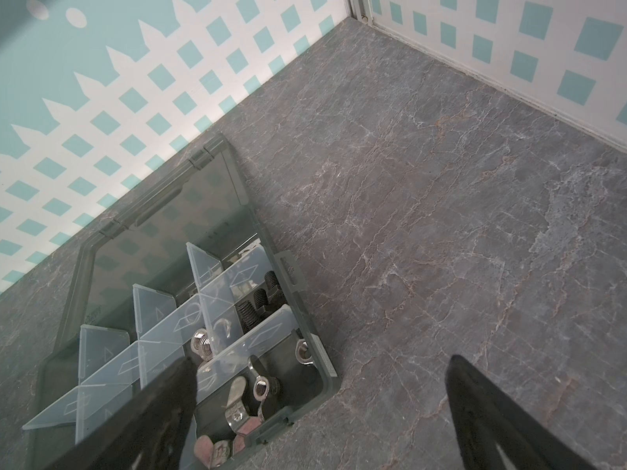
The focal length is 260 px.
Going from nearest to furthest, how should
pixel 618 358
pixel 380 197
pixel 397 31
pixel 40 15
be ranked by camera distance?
1. pixel 618 358
2. pixel 380 197
3. pixel 40 15
4. pixel 397 31

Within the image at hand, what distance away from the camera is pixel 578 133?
23.2 centimetres

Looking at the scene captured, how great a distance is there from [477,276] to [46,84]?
1.984 ft

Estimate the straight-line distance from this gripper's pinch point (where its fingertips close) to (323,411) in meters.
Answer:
0.16

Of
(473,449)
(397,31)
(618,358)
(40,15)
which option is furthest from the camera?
(397,31)

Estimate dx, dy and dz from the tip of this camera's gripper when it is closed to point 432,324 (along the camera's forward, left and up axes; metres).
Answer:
(0.124, -0.098, -0.022)

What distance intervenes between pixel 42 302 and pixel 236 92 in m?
0.48

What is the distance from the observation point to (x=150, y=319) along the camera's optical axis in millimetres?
287

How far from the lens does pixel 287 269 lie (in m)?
0.29

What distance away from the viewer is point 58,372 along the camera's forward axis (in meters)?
0.32

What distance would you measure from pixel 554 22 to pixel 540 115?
0.08 metres

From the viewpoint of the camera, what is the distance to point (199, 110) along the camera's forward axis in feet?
1.64

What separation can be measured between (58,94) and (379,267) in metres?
0.53

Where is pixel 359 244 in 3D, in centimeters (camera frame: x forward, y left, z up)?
(27.5, -4.8, -0.9)

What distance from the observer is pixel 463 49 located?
0.35 metres

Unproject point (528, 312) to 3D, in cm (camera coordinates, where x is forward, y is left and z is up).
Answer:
(19.8, -16.4, -5.5)

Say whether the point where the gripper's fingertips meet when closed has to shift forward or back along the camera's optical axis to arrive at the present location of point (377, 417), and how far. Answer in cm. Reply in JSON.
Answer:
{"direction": "forward", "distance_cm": 11.3}

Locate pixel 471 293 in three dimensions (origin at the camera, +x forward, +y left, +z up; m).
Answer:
(0.217, -0.132, -0.045)

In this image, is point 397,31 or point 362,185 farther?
point 397,31

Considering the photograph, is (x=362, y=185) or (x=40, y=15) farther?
(x=40, y=15)

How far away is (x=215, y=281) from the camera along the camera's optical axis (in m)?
0.26

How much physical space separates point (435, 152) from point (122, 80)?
484mm

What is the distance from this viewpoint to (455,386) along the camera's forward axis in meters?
0.09

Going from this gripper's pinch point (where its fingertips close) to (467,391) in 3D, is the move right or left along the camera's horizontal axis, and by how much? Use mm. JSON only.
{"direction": "right", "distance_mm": 46}

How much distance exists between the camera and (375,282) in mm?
252

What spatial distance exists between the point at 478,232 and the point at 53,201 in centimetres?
68.1
